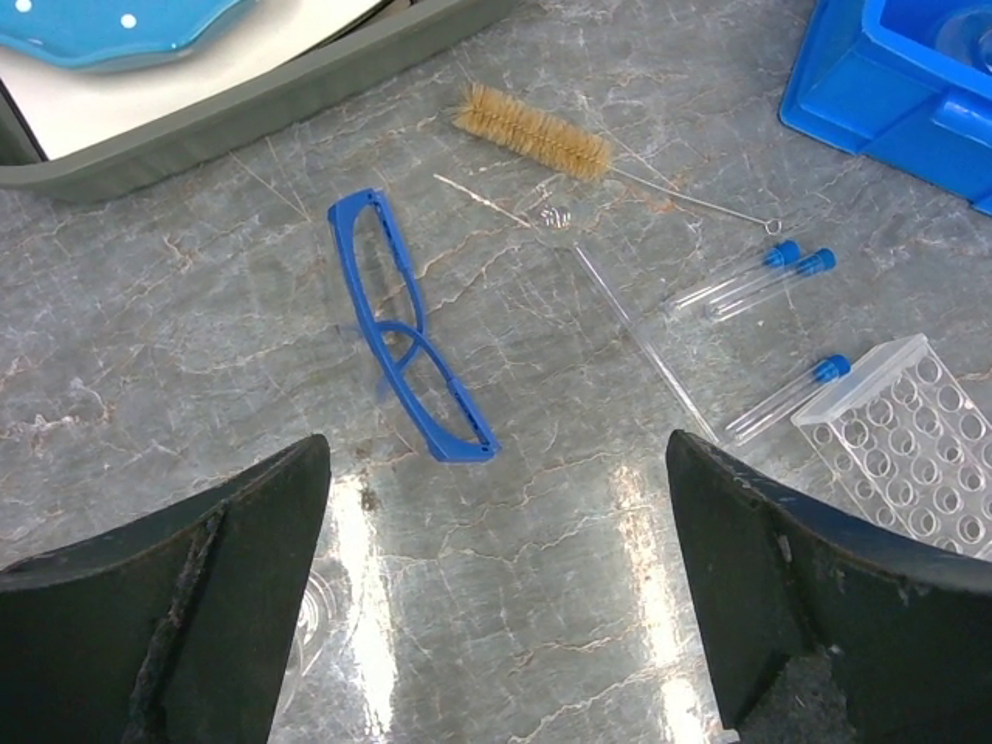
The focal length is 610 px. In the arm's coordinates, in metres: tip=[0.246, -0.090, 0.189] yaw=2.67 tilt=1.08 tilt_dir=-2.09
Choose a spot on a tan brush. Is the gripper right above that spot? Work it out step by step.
Tan brush: pixel (490, 115)
Going straight down, the gripper lands at: (469, 474)
Offset right in the image ≈ 0.008 m
Offset up in the image ≈ 0.195 m
Image right, in the arm's axes = (cos(yaw), sin(yaw)) = (cos(2.67), sin(2.67)) = (-0.891, 0.454)
Image up, in the arm's axes = (-sin(yaw), cos(yaw)) = (-0.454, -0.891)
Move = offset right × image right + offset up × image up = 0.008 × (-0.891, 0.454) + 0.195 × (-0.454, -0.891) = (-0.096, -0.170) m
Goal = tip + move = (0.246, -0.090) + (-0.096, -0.170) = (0.150, -0.260) m
Length of the move = √((-0.096)² + (-0.170)²) = 0.195 m
Lined up (within 0.02 m)? 0.195 ≥ 0.02, so no
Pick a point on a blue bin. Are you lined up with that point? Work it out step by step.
Blue bin: pixel (870, 92)
Going straight down, the gripper lands at: (469, 474)
Offset right in the image ≈ 0.213 m
Offset up in the image ≈ 0.203 m
Image right, in the arm's axes = (cos(yaw), sin(yaw)) = (cos(2.67), sin(2.67)) = (-0.891, 0.454)
Image up, in the arm's axes = (-sin(yaw), cos(yaw)) = (-0.454, -0.891)
Move = offset right × image right + offset up × image up = 0.213 × (-0.891, 0.454) + 0.203 × (-0.454, -0.891) = (-0.282, -0.084) m
Goal = tip + move = (0.246, -0.090) + (-0.282, -0.084) = (-0.036, -0.174) m
Length of the move = √((-0.282)² + (-0.084)²) = 0.294 m
Lined up (within 0.02 m)? 0.294 ≥ 0.02, so no
